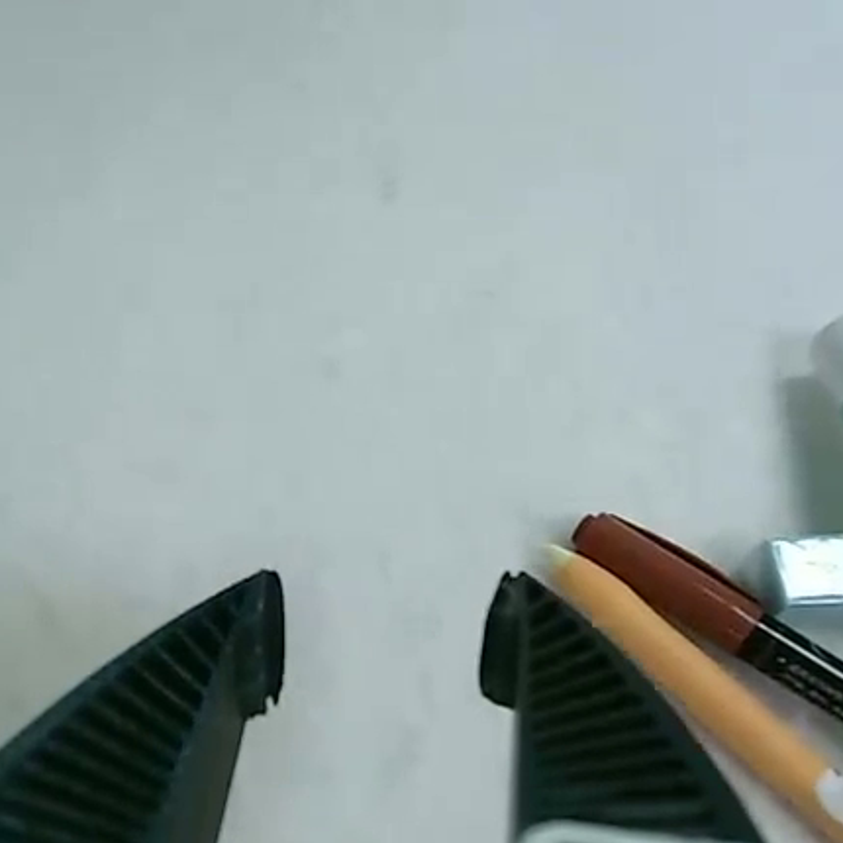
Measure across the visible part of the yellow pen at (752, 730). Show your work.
Actual size: about 1.2 cm
Opposite edges: (732, 753), (772, 710)
Apparent size = sqrt((772 - 732)^2 + (753 - 710)^2) = 59 px
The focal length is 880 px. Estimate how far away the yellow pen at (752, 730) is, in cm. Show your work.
Depth = focal length * actual size / apparent size = 880 * 1.2 / 59 = 17.9 cm
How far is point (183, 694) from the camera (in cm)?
11.2
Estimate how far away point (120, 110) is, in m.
0.31
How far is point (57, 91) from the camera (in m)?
0.32
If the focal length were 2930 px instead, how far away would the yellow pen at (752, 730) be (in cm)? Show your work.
Depth = focal length * actual size / apparent size = 2930 * 1.2 / 59 = 59.6 cm
